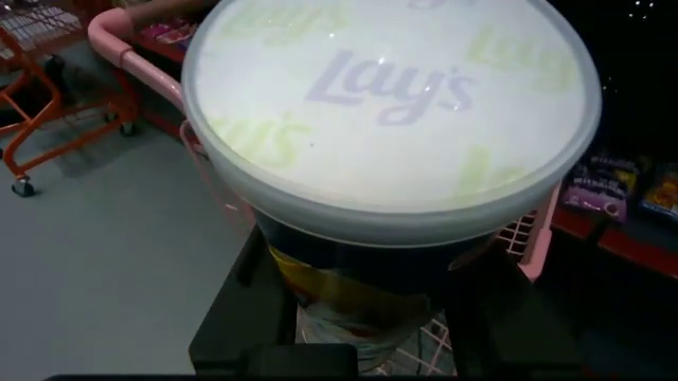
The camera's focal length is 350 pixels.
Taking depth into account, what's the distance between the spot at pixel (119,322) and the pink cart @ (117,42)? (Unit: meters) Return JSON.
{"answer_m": 0.99}
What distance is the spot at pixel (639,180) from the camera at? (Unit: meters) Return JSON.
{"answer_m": 0.71}
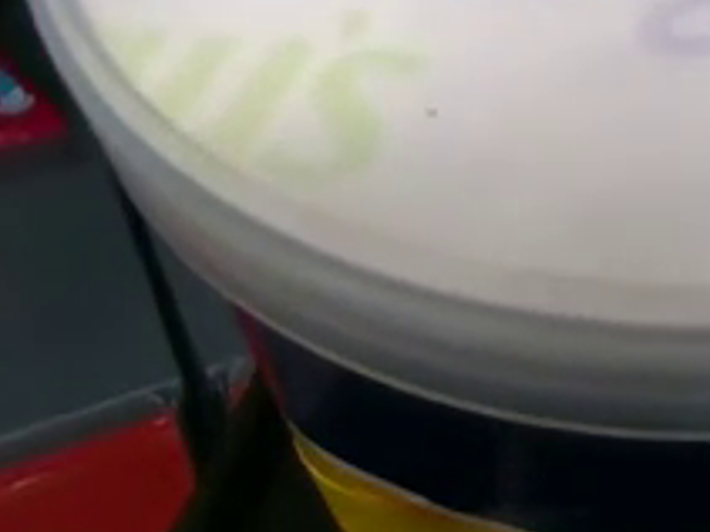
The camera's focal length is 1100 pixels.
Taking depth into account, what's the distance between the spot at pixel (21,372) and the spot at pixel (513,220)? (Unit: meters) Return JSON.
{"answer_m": 0.31}
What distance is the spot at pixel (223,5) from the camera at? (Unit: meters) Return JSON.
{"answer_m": 0.06}
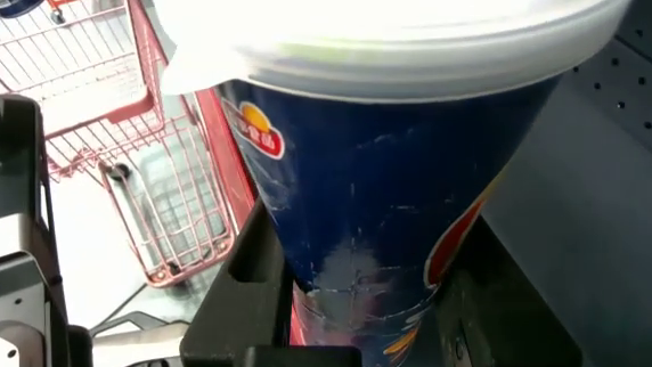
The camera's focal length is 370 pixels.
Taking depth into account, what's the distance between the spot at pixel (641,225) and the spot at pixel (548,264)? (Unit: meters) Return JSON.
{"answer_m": 0.07}
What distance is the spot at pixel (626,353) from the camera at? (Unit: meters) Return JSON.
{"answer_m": 0.21}
